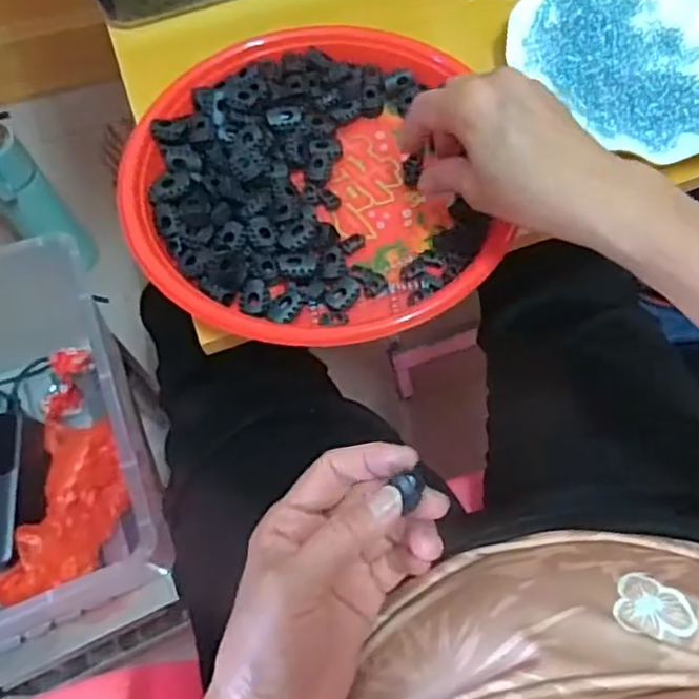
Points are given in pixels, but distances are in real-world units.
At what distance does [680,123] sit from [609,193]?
182mm

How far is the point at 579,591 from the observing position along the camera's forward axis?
1.041ft

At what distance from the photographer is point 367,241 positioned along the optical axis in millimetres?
439

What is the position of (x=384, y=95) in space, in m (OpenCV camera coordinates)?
(0.030, -0.177, 0.482)

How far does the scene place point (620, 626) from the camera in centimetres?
30.1

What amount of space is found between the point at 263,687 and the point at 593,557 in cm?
16.0

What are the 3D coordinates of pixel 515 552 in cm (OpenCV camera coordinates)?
(8.8, 10.2, 35.2)

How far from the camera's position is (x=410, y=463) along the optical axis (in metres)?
0.32

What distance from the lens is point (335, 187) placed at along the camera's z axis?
1.497 ft

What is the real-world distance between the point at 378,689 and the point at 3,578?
404 mm

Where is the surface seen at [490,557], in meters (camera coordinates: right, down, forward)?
(0.076, 0.105, 0.356)

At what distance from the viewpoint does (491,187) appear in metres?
0.35

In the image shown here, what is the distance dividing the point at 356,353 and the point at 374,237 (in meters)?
0.47

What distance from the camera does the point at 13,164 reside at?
889 mm

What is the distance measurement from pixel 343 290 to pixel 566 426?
0.666 feet

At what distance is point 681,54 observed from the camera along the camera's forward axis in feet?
1.58

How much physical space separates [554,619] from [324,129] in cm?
32.9

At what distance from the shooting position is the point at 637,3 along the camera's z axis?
492mm
